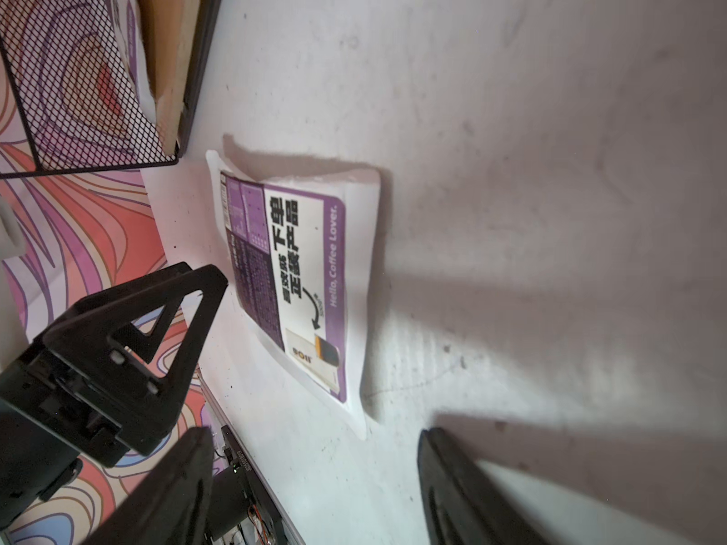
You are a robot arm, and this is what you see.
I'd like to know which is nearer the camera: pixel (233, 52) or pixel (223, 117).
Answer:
Pixel (233, 52) is in front.
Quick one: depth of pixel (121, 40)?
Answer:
I'd estimate 7.6 in.
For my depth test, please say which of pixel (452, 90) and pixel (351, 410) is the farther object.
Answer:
Pixel (351, 410) lies farther out.
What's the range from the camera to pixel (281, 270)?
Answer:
The camera is 5.4 in from pixel (281, 270).
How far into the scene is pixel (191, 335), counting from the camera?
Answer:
It's 6.3 in away.
